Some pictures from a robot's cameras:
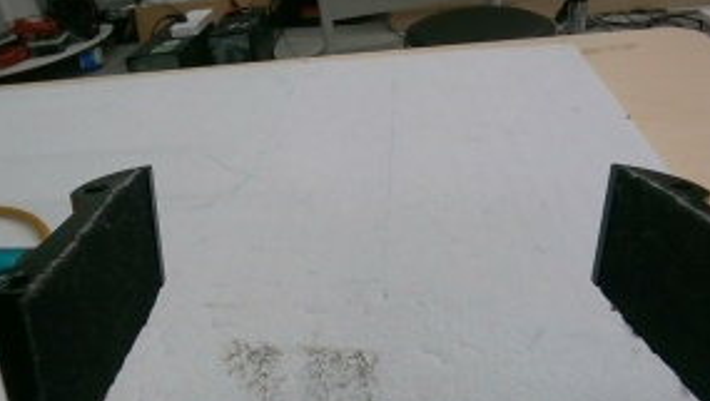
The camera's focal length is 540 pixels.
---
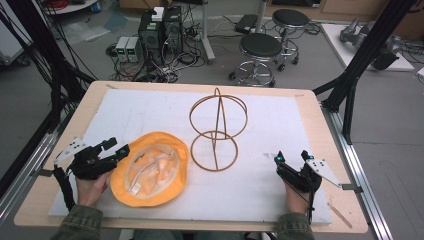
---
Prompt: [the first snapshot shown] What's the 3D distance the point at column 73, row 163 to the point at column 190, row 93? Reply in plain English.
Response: Just about 10.8 cm.

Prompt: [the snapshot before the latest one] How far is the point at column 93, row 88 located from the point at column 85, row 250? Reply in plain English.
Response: It comes to 41.1 cm.

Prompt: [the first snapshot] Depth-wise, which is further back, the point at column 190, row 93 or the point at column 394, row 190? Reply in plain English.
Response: Looks like the point at column 190, row 93.

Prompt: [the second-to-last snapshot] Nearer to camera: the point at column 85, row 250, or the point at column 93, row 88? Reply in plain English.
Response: The point at column 85, row 250 is closer to the camera.

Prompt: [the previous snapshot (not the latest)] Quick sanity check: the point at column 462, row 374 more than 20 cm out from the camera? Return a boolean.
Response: False

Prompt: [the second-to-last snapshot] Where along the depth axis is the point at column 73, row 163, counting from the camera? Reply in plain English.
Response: Somewhere near 31.7 cm.

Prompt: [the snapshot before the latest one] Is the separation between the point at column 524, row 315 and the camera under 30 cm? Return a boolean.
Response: True

